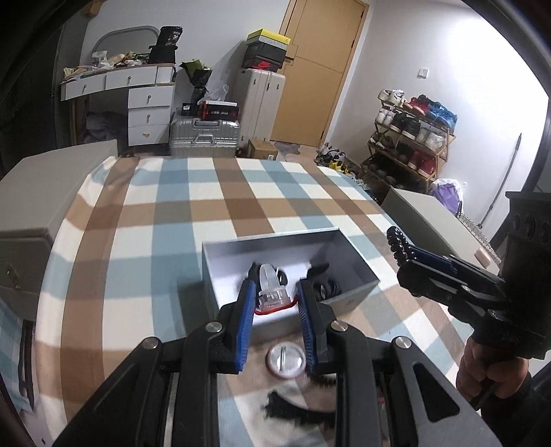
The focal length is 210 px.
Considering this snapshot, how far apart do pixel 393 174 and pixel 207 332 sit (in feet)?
5.837

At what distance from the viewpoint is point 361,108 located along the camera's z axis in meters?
1.852

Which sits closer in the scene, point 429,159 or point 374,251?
point 374,251

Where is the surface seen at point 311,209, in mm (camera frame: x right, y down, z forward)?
(72, -53, 429)

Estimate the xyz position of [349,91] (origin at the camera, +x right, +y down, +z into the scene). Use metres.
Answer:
(0.849, -1.663, 1.944)

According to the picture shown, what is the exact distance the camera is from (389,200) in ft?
1.858

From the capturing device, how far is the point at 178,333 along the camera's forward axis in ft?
0.605

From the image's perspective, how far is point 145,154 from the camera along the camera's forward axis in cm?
134.0

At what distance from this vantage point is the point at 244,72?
4.322 feet

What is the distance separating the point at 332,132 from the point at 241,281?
100.78 inches

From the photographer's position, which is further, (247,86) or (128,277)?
(247,86)

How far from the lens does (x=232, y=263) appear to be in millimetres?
241

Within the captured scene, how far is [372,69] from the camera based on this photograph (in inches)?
61.52

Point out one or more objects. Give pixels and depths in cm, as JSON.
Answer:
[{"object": "grey open box", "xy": [351, 275], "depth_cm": 26.3}, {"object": "shoe rack", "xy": [410, 138], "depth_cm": 119.0}]

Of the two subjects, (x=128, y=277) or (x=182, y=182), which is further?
(x=182, y=182)

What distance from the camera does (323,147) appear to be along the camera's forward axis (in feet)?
7.085

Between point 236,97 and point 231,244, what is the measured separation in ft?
5.754

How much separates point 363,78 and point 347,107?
16.55 inches
